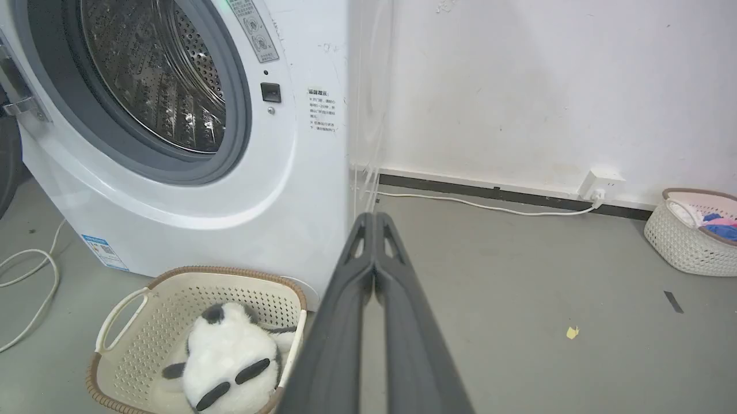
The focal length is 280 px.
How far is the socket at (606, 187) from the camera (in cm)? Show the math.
Real size ≈ 11.1 cm
Edges: (583, 181), (621, 191)
Size in the image = √((621 - 583)² + (191 - 181)²) = 39 px
Depth = focal length × real size / size in the image = 280 × 11.1 / 39 = 79.7 cm
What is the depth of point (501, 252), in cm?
78.8
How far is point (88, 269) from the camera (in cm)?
68.7
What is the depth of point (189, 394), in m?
0.407
